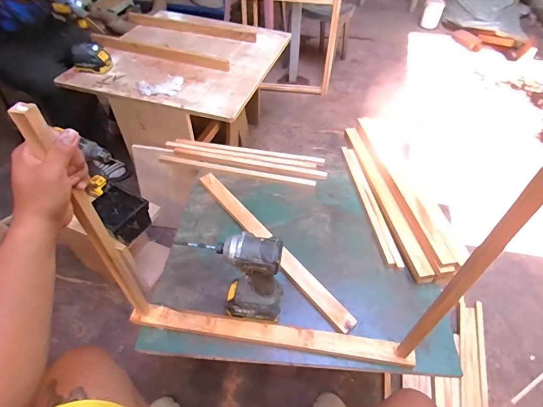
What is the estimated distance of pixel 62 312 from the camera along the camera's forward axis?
1249mm

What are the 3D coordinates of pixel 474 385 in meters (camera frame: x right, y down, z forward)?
(0.646, 0.579, 1.015)

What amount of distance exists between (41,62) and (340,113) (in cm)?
153.7

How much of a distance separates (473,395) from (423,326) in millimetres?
701

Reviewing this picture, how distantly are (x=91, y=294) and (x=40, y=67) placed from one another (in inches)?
38.18

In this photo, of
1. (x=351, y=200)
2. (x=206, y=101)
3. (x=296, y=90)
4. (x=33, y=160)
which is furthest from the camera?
(x=296, y=90)

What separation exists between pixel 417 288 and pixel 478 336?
575 millimetres

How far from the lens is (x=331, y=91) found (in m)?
2.20

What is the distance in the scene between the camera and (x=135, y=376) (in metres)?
1.06

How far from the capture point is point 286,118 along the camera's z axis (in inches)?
79.35

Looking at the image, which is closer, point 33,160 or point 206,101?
point 33,160

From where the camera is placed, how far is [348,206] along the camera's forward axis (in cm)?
95.7

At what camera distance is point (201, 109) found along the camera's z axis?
109.7 centimetres

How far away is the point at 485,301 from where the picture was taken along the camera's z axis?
1205mm

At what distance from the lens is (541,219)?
166.6 cm

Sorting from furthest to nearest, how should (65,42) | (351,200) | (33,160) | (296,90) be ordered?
1. (296,90)
2. (65,42)
3. (351,200)
4. (33,160)

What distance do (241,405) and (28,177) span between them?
0.91 meters

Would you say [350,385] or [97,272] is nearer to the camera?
[350,385]

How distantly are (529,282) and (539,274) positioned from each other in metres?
0.08

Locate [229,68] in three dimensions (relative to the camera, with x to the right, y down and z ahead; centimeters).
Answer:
(-15.5, -50.7, 125.6)

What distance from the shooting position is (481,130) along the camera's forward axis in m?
2.13

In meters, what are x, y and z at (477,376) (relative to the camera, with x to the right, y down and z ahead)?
(0.667, 0.562, 1.034)

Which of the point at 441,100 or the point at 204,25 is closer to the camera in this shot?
the point at 204,25
